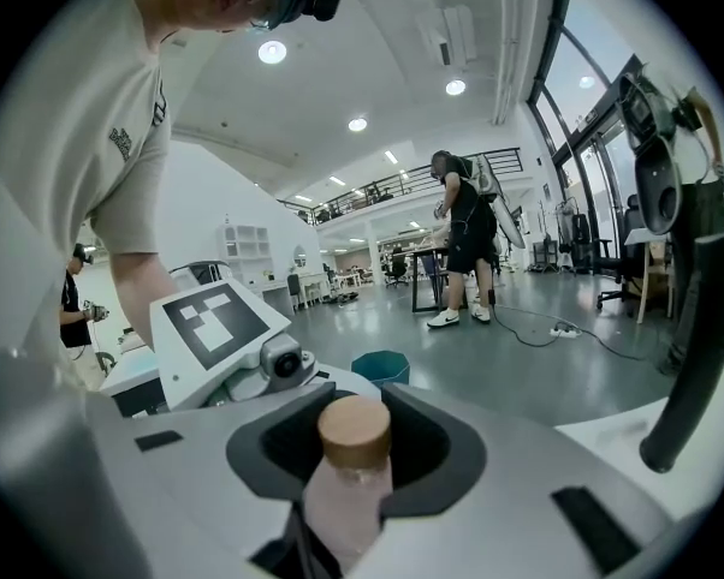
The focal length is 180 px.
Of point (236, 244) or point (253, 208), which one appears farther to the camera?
point (253, 208)

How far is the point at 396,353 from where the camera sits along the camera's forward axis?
758 mm

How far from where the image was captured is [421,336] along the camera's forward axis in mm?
1563

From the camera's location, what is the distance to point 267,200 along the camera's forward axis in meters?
3.758

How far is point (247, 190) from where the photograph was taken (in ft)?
10.696

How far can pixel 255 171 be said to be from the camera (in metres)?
6.483

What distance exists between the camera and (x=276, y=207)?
3.992 metres

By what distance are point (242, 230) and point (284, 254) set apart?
116.1cm

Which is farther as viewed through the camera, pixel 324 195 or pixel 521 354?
pixel 324 195

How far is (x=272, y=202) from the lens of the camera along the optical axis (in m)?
3.895

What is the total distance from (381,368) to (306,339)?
4.721ft

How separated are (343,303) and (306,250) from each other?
1.953m

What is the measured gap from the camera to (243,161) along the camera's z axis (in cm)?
573.3

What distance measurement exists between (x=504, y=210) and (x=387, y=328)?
5.198 feet

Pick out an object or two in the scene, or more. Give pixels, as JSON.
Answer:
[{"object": "cap", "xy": [355, 430]}, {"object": "bottle", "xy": [345, 499]}]

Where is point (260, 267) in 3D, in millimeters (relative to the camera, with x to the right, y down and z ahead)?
(-2051, -462, 3373)

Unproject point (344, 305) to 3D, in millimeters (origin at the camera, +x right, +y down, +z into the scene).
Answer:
(-364, 340, 3764)

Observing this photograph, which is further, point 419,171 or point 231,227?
point 419,171
